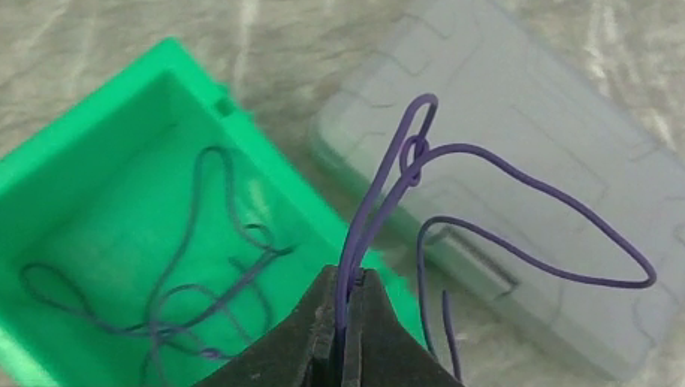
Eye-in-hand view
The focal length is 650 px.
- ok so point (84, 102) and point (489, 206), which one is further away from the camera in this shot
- point (489, 206)
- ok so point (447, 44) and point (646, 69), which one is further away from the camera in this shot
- point (646, 69)
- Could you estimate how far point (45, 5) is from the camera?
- 0.323 metres
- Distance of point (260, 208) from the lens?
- 0.311 metres
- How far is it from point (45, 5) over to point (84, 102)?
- 0.114 metres
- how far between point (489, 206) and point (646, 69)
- 0.171 metres
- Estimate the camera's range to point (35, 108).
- 0.312 metres
